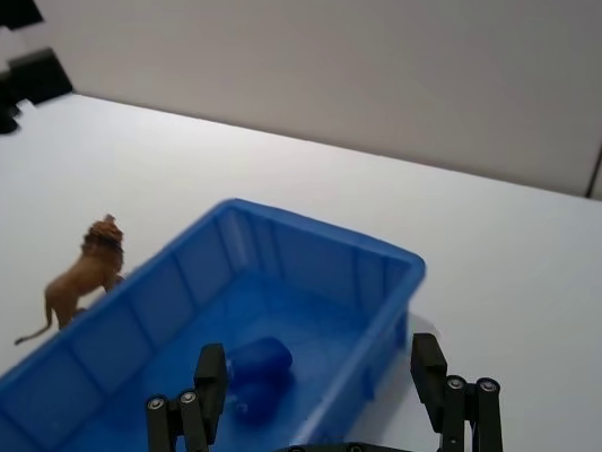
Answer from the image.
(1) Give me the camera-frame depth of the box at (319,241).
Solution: 32.8 centimetres
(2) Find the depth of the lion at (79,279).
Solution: 36.0 centimetres
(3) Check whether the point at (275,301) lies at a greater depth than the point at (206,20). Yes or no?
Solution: No
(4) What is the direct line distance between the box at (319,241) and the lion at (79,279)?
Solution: 19.9 centimetres
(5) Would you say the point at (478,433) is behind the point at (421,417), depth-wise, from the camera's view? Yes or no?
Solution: No
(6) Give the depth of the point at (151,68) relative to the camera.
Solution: 69.8 centimetres
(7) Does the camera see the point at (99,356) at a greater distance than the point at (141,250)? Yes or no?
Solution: No
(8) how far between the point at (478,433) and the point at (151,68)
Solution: 70.5 centimetres
